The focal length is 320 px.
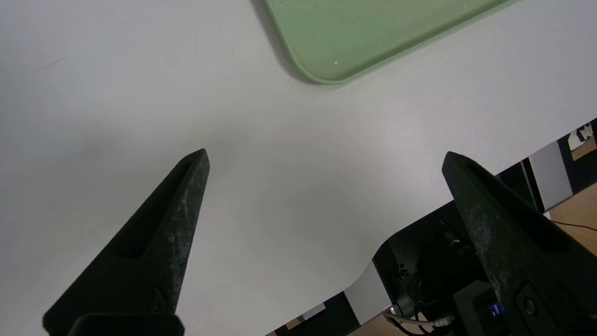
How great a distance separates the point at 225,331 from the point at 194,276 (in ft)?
0.184

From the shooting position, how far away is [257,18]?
9.23 inches

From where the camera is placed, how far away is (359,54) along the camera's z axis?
0.252 metres

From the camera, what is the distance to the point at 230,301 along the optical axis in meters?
0.259

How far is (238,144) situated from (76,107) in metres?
0.113

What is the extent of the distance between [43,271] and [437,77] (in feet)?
1.128

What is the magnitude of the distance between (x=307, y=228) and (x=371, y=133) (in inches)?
3.79

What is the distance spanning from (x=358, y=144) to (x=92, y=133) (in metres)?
0.200

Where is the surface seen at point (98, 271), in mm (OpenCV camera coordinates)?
(-45, 23, 71)

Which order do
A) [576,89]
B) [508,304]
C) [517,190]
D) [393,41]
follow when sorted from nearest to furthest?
1. [508,304]
2. [393,41]
3. [576,89]
4. [517,190]

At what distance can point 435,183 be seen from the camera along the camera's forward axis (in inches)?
11.19

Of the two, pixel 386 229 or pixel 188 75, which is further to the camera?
pixel 386 229

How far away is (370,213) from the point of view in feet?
0.902

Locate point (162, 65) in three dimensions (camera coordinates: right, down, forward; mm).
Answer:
(-97, -73, 225)

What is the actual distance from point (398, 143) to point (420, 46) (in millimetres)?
80

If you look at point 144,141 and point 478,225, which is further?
point 144,141

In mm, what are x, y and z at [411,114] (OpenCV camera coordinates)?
(98, -46, 270)

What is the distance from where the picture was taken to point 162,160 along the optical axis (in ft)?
0.768

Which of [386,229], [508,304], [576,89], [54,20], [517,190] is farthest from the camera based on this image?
[517,190]

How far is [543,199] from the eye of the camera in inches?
17.11

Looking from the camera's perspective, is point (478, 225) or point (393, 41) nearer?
point (478, 225)

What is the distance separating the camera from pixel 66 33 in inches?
8.30

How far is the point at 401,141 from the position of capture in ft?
0.892
